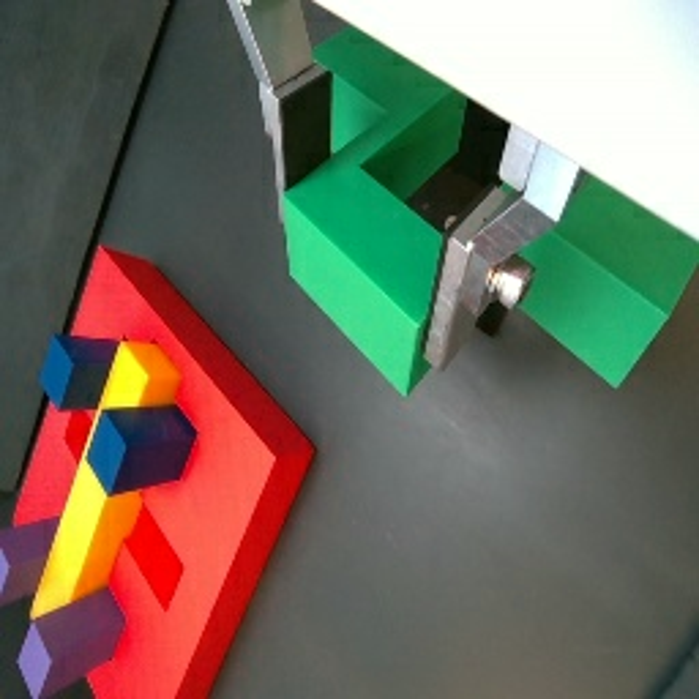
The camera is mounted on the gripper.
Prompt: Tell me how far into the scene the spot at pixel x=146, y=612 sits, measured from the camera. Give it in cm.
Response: Around 32.6cm

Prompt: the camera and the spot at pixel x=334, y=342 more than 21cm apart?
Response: Yep

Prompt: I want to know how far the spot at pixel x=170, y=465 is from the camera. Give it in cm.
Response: Around 30.0cm

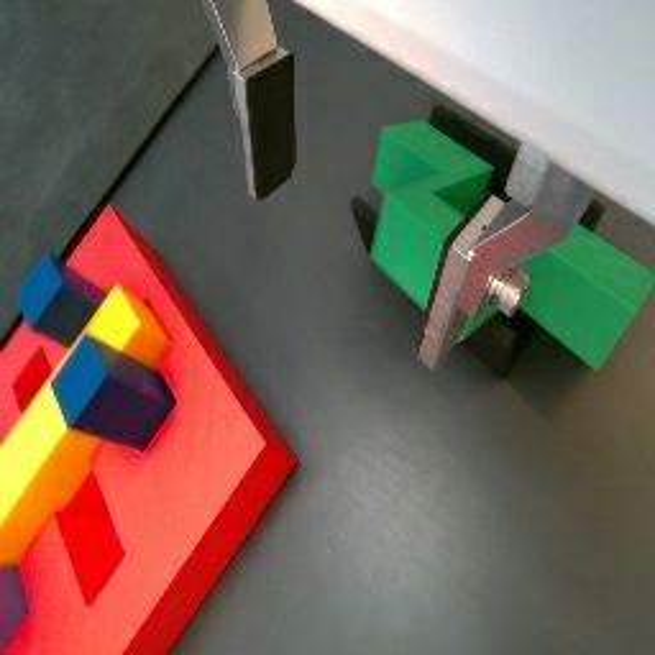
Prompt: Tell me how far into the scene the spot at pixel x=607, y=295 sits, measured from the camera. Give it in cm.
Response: Around 18.9cm

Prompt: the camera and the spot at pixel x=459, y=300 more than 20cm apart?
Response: Nope

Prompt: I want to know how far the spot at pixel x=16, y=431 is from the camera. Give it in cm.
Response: Around 26.5cm

